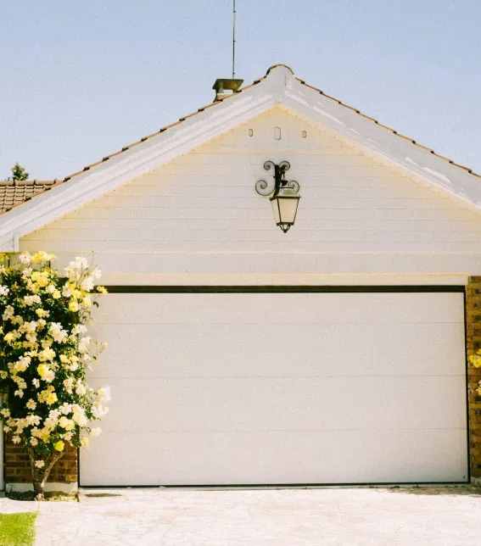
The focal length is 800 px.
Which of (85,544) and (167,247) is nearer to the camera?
(85,544)

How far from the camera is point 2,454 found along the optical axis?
8.42 metres

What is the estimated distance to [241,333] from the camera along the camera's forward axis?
8922 mm

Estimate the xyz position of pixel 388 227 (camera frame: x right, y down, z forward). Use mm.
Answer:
(1636, -503, 8875)

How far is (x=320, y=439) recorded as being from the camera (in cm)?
891

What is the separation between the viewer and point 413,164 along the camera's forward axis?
8.68 m

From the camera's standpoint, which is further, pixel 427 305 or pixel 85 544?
pixel 427 305

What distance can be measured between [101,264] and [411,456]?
4047 mm

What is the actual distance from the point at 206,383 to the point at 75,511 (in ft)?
6.57

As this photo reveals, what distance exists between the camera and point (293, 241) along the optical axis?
28.7 ft

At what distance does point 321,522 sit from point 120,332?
3043 millimetres

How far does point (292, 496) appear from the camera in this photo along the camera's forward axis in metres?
8.40

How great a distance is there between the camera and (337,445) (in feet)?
29.2

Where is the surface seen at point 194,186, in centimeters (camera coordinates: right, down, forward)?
(-50, -94, 870)

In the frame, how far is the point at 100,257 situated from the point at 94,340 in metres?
0.93

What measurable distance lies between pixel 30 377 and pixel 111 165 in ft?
7.62

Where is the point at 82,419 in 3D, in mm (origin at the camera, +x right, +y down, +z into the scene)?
(-1563, 1450, 7934)

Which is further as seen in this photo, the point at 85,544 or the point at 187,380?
the point at 187,380

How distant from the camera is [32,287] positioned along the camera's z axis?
8.08 meters

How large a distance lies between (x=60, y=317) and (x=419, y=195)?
412 cm

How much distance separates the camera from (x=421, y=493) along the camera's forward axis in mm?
8523
